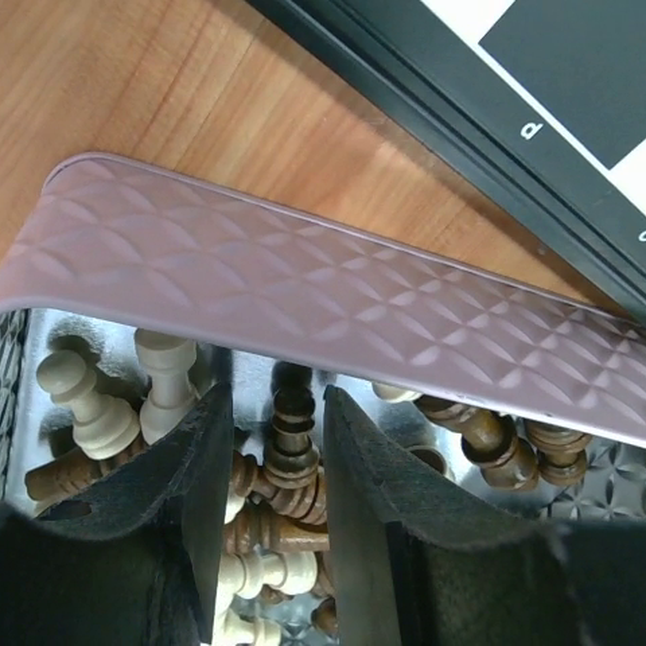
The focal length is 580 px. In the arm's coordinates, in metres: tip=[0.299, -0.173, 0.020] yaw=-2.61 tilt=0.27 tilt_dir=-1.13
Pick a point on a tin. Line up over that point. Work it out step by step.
Tin: pixel (349, 303)
Spot straight below the gripper: (278, 397)
Gap right in the picture ≈ 0.011 m
Gap up in the picture ≈ 0.045 m
Picture right, in the arm's axes = (cos(yaw), sin(yaw)) = (cos(-2.61), sin(-2.61)) = (-0.862, -0.507)
Picture up, in the arm's axes = (-sin(yaw), cos(yaw)) = (0.507, -0.862)
Move = gap right · picture right + gap up · picture up = 0.011 · (-0.862, -0.507) + 0.045 · (0.507, -0.862) = (0.013, -0.044) m
Goal = tip + move = (0.299, -0.173) + (0.013, -0.044) = (0.312, -0.217) m
Distance to move = √(0.013² + (-0.044)²) = 0.046 m
Lined up before moving (within 0.02 m)? 0.046 ≥ 0.02, so no
